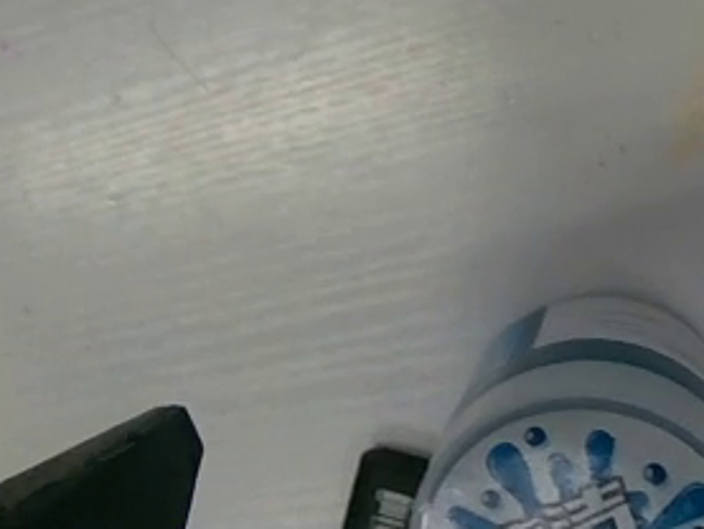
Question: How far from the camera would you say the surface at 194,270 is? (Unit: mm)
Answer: The depth is 255 mm.

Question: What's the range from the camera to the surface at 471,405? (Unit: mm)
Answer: Close to 183 mm.

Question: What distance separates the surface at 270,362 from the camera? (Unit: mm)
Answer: Somewhere near 254 mm.

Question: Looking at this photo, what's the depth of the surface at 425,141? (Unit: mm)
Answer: I'd say 231 mm.

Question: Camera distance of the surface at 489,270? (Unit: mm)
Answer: 233 mm or so.

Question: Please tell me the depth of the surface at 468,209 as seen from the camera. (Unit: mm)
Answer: The depth is 232 mm.

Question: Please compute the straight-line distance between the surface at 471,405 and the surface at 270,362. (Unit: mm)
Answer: I get 82 mm.

